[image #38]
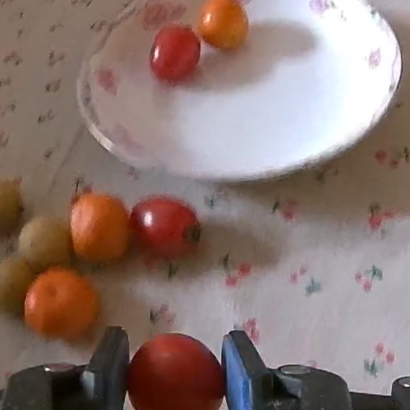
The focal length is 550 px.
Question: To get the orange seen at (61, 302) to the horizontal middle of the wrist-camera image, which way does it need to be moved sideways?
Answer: right

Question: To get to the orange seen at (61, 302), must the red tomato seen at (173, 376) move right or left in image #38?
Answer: left

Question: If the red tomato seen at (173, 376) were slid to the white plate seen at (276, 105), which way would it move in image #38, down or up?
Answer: up

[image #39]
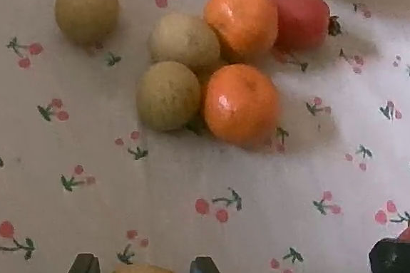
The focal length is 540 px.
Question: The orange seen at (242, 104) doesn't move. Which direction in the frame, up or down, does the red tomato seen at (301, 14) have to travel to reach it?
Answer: down

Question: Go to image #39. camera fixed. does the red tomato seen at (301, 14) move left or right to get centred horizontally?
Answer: left

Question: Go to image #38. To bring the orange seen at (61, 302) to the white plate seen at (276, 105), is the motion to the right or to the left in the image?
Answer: right

